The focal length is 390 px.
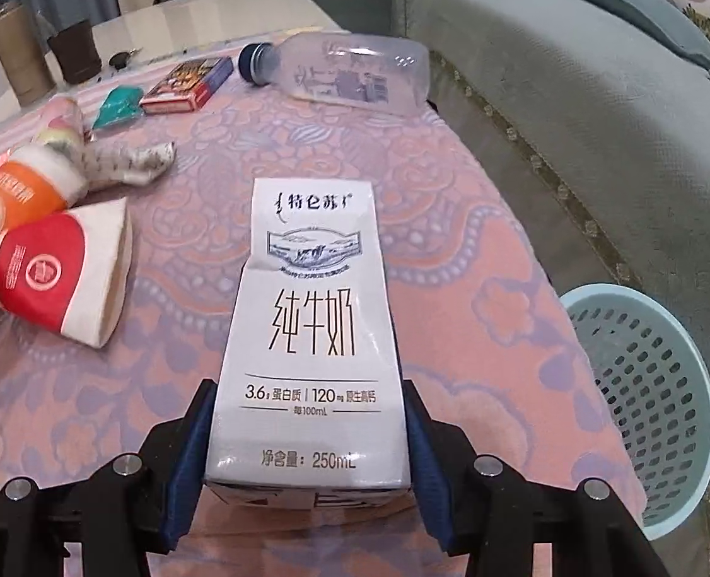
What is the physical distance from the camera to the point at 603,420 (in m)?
0.140

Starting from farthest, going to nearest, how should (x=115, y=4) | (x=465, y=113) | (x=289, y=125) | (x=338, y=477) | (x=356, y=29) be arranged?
(x=115, y=4)
(x=356, y=29)
(x=465, y=113)
(x=289, y=125)
(x=338, y=477)

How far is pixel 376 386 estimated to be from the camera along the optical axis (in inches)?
4.31

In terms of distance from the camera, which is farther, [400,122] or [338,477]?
[400,122]

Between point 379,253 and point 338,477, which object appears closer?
point 338,477

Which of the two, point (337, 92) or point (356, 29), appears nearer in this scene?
point (337, 92)

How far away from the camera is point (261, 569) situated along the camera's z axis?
0.348ft

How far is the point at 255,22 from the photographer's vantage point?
19.46 inches

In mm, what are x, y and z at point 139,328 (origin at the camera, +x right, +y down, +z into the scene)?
(-103, 19, 166)

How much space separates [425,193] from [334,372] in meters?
0.140

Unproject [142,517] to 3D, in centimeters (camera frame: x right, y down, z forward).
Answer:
(-4.0, 4.4, 5.7)

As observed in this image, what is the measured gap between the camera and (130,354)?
158mm

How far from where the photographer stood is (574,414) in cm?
14.1

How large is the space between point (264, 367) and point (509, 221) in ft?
0.532

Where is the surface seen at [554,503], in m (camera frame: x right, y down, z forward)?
(0.045, 0.046, 0.067)

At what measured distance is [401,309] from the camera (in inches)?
6.77

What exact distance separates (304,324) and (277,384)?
0.071 ft

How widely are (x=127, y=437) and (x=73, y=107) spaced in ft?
1.019

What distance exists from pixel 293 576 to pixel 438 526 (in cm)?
7.1

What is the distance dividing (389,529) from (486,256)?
135 mm

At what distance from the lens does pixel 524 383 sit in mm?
150

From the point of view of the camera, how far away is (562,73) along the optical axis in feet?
1.482

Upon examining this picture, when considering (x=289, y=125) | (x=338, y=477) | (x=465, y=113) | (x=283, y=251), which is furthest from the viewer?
(x=465, y=113)
